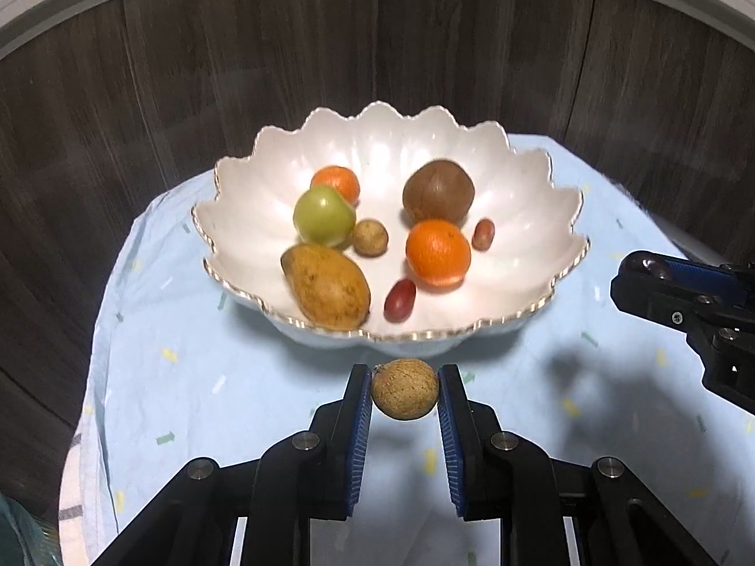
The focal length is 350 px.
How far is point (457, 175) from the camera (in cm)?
26.8
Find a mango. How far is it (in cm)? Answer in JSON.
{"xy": [325, 287], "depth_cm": 19.6}
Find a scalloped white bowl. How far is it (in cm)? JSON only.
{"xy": [529, 216], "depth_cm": 27.7}
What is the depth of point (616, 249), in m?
0.295
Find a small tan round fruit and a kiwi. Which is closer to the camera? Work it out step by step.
Small tan round fruit: pixel (405, 390), depth ≈ 10.7 cm
Kiwi: pixel (437, 190), depth ≈ 26.2 cm
Depths: 10.7 < 26.2
Closer to the camera: small tan round fruit
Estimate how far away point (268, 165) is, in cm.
28.5
